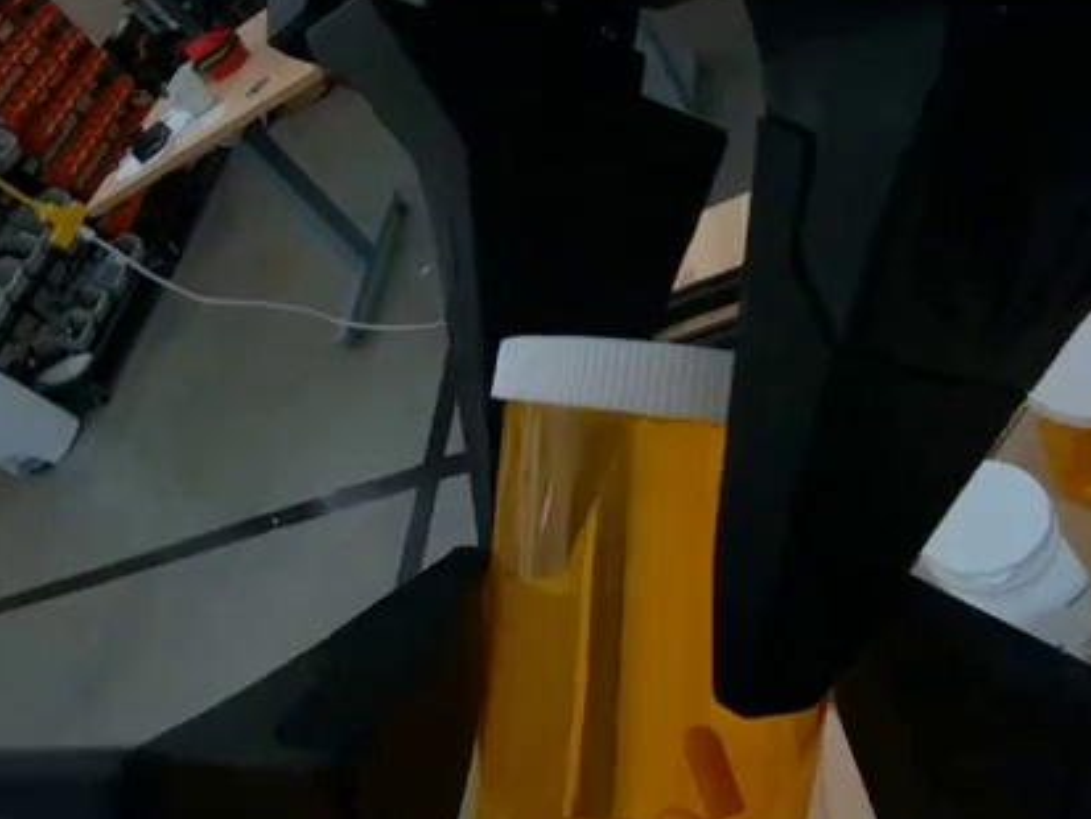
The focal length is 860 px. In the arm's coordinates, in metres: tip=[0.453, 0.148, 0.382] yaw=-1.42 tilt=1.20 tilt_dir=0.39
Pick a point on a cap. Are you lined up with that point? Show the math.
Cap: at (598, 373)
Where the gripper would land if lowered vertically: (668, 595)
Gap right in the image ≈ 0.012 m (measured parallel to the ground, though from here the point appears left of the landing spot)
Gap up in the image ≈ 0.000 m
Image right, in the arm's axes = (cos(yaw), sin(yaw)) = (cos(-1.42), sin(-1.42)) = (0.150, -0.989)
Image up, in the arm's axes = (-sin(yaw), cos(yaw)) = (0.989, 0.150)
Move = gap right × image right + gap up × image up = 0.012 × (0.150, -0.989) + 0.000 × (0.989, 0.150) = (0.002, -0.012) m
New position = tip + move = (0.453, 0.148) + (0.002, -0.012) = (0.455, 0.136) m
Length of the move = √(0.002² + (-0.012)²) = 0.012 m
Lined up (within 0.02 m)? 0.012 < 0.02, so yes
